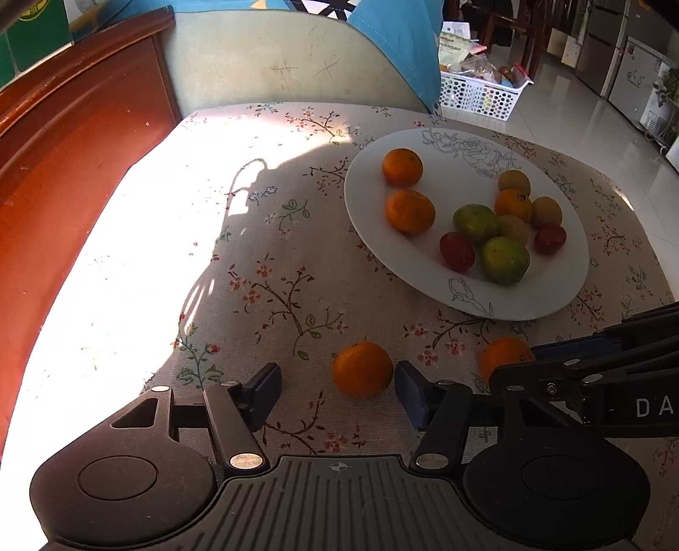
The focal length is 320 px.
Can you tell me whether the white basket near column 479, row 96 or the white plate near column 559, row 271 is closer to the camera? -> The white plate.
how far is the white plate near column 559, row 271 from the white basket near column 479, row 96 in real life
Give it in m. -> About 1.099 meters.
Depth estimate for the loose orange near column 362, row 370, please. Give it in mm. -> About 146 millimeters.
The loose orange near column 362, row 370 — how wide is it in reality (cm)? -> About 3.0 centimeters.
